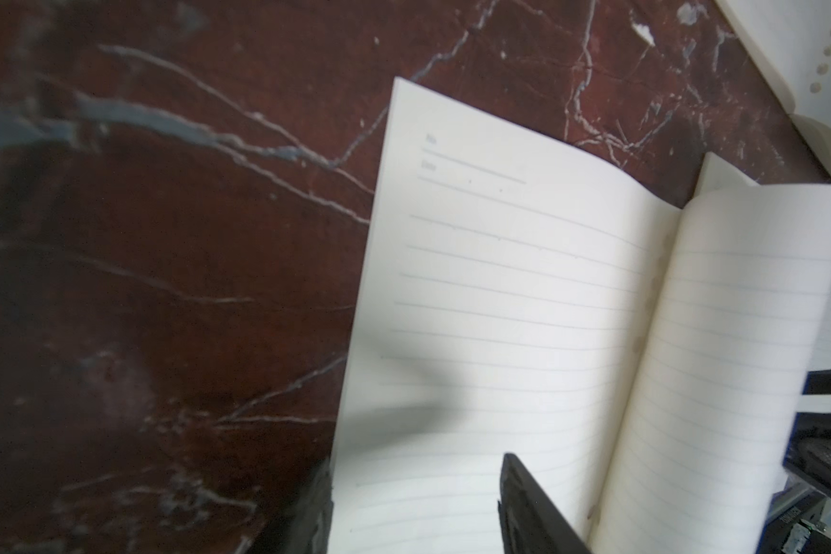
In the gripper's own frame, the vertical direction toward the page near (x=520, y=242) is up.
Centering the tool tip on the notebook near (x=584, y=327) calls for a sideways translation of 0.070m to the right.
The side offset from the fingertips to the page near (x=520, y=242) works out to 0.036m to the right.
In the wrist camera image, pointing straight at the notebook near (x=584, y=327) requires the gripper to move up.
